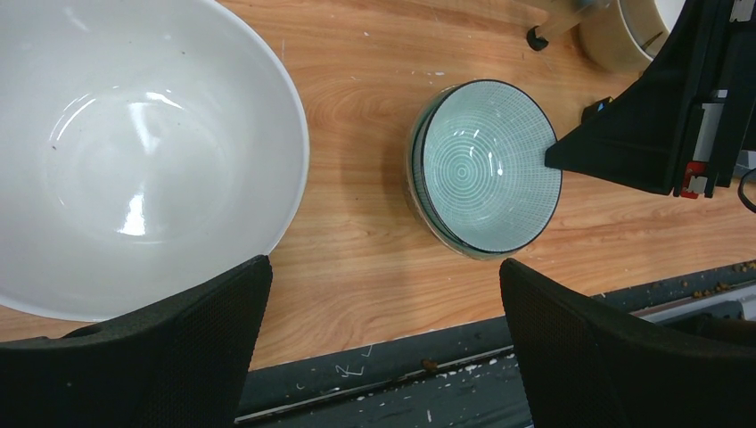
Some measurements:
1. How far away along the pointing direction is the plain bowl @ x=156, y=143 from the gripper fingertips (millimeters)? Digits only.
93
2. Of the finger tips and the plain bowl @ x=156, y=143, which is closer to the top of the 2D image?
the plain bowl @ x=156, y=143
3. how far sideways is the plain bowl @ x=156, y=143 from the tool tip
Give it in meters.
left 0.135
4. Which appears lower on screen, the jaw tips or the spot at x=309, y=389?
the spot at x=309, y=389
